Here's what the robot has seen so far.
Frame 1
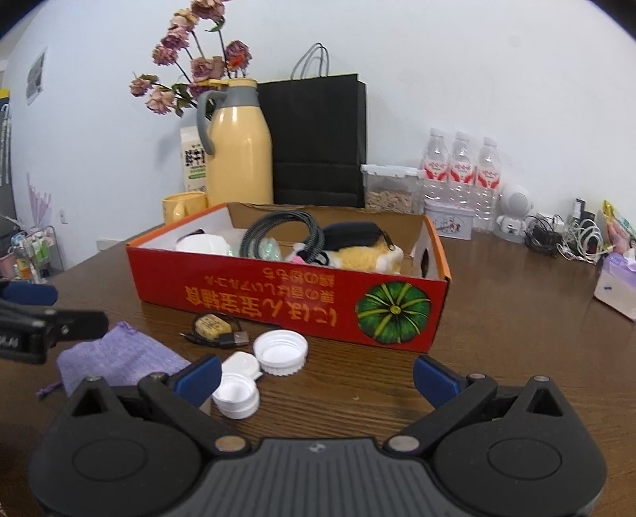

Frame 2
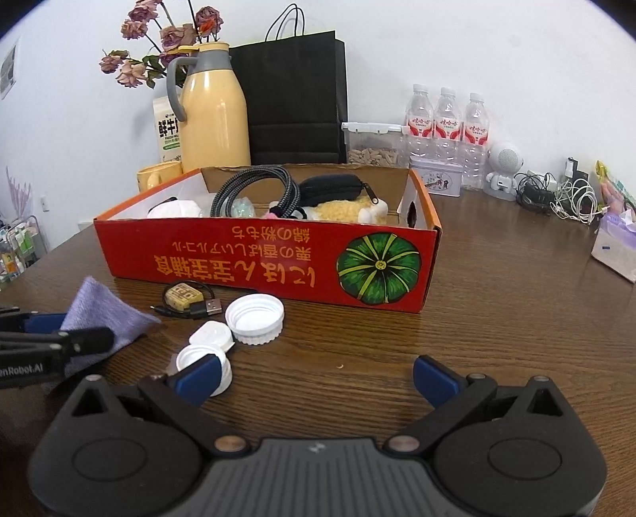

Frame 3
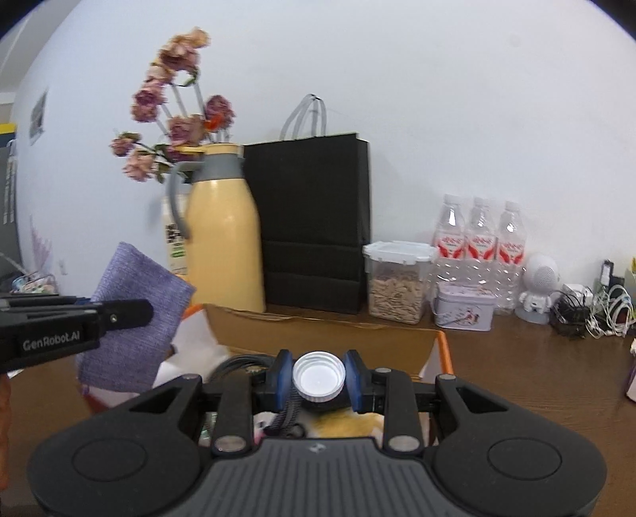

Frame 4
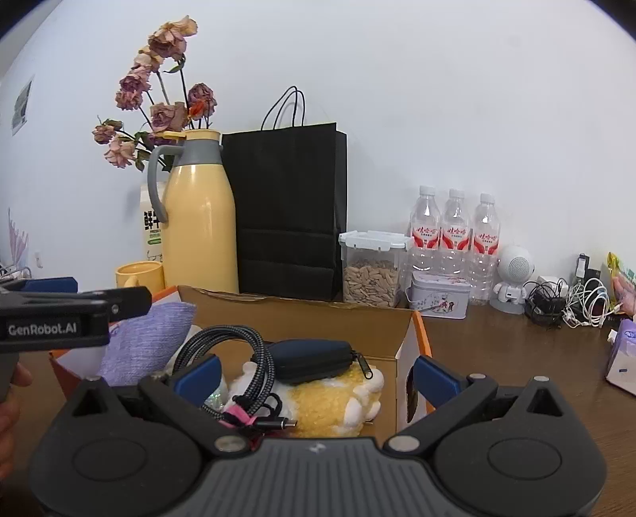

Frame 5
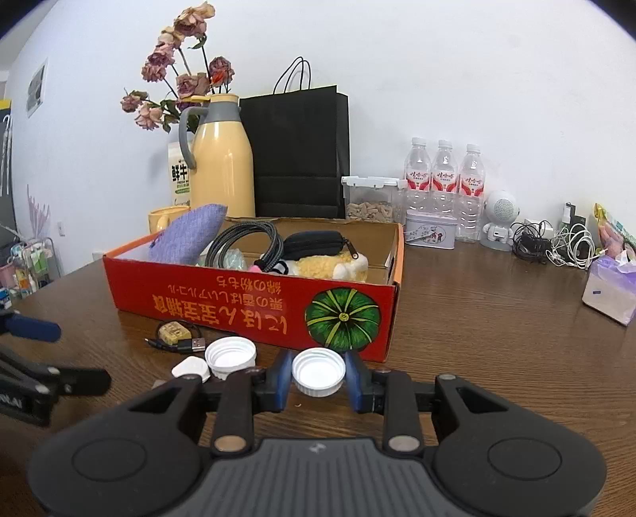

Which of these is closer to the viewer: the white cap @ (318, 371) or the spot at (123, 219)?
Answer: the white cap @ (318, 371)
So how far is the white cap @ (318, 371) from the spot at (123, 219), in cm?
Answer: 120.2 cm
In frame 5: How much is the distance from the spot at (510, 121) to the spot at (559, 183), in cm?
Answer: 19.3 cm
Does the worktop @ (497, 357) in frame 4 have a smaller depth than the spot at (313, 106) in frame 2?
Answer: yes
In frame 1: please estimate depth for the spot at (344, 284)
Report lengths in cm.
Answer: 22.7 cm
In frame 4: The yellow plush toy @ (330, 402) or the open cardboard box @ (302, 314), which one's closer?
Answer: the yellow plush toy
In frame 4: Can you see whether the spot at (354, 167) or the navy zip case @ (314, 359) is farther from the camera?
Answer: the spot at (354, 167)
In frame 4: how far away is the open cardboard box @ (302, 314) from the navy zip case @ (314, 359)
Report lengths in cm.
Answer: 14.0 cm
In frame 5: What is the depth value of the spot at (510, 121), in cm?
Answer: 50.4 cm
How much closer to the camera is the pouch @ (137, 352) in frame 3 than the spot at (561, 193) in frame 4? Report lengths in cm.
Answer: 27.7 cm
